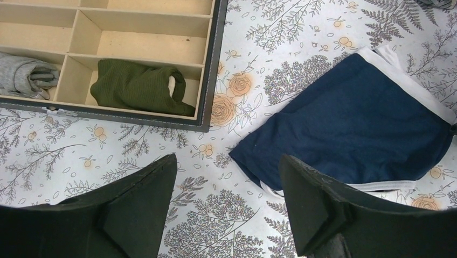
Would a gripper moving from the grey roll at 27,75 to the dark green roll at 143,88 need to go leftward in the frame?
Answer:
no
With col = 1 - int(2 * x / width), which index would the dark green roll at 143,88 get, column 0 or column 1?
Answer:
column 1
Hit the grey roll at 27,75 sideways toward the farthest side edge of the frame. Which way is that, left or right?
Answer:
right
